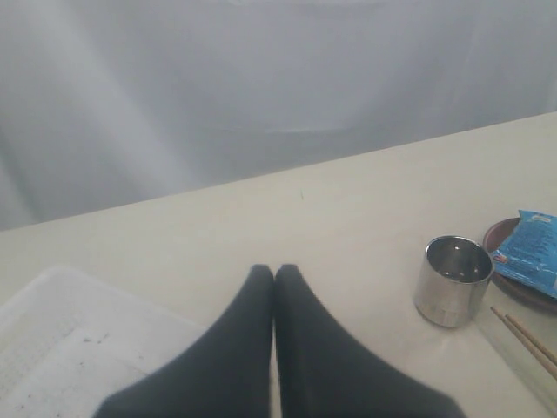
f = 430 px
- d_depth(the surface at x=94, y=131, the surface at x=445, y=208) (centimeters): 22.1
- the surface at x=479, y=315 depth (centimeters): 47.9
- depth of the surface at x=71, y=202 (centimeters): 92.0
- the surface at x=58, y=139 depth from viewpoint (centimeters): 83.2
